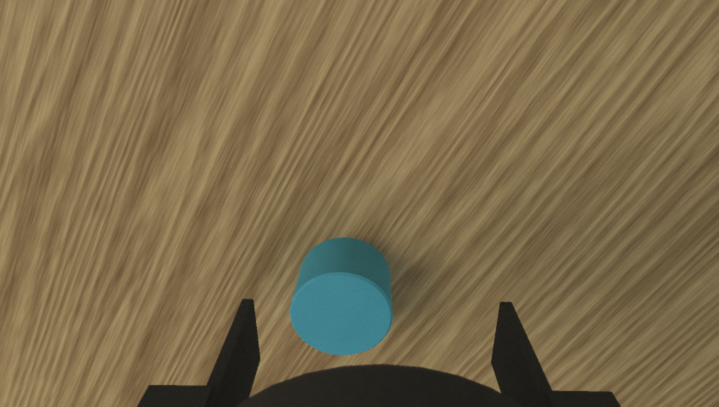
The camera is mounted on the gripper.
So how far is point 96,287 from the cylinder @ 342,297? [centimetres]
13.1

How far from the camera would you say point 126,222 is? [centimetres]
21.6

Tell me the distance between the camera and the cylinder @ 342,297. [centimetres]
19.3

